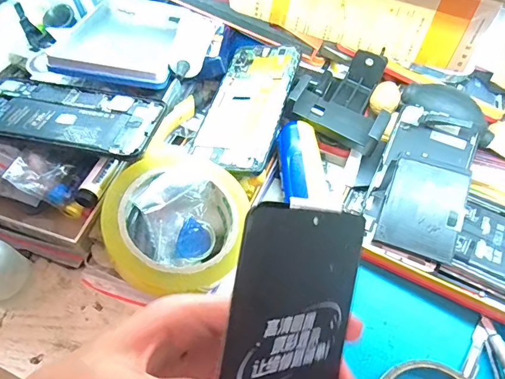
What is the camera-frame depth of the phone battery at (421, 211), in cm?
31.9
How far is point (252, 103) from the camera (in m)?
0.344
